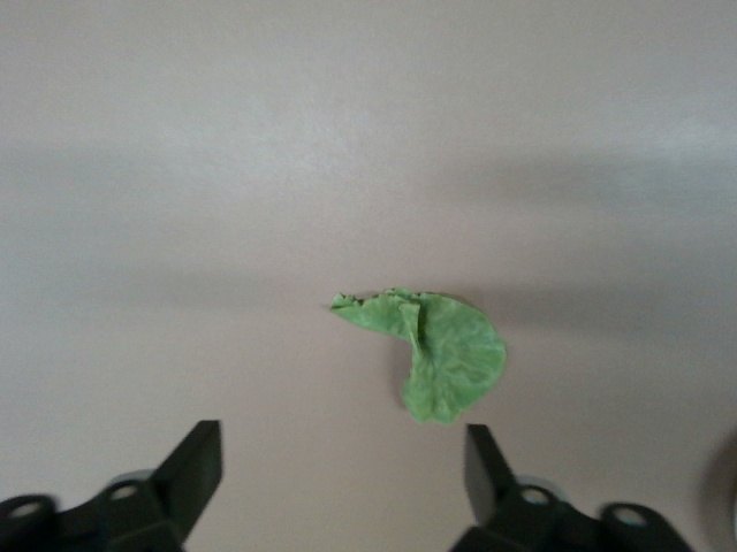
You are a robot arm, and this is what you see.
how much behind the spot at pixel (531,342) is the spot at pixel (43,455)
Answer:
9.2 centimetres
Less than 20 centimetres between the lens and the spot at pixel (232,405)? (Y/N)
Answer:
N
How far is the spot at pixel (243,132) from the spot at pixel (252,461)?
Answer:
29.4 centimetres
